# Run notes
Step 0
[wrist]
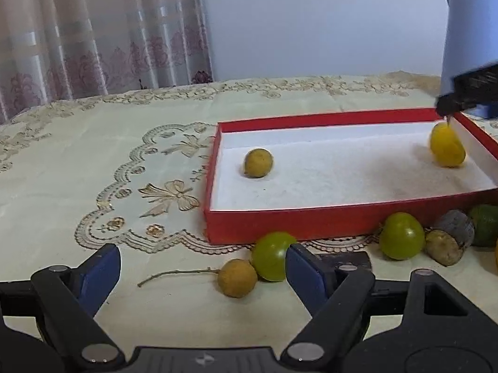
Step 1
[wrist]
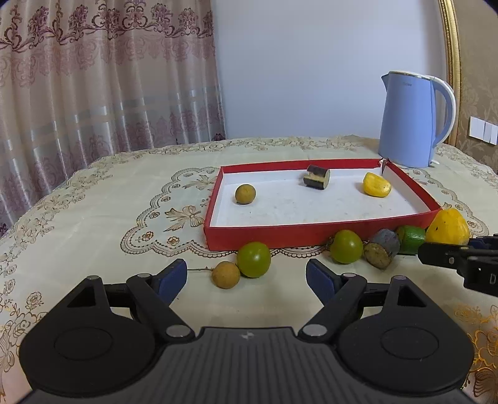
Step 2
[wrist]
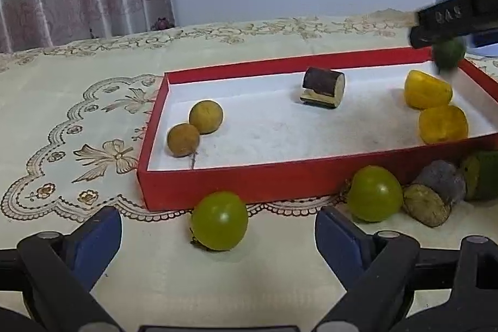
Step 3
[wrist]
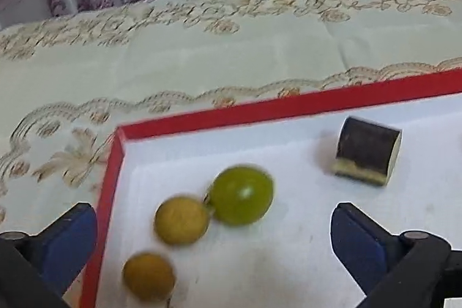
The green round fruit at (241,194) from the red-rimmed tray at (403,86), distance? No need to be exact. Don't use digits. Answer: Fourteen centimetres.
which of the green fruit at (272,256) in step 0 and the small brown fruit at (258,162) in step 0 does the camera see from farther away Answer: The small brown fruit.
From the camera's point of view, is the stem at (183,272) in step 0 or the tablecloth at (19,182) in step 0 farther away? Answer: The tablecloth.
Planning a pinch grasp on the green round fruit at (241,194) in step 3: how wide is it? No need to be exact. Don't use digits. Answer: Four centimetres.
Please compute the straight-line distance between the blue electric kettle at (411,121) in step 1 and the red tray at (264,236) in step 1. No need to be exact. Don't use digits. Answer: Forty-six centimetres.
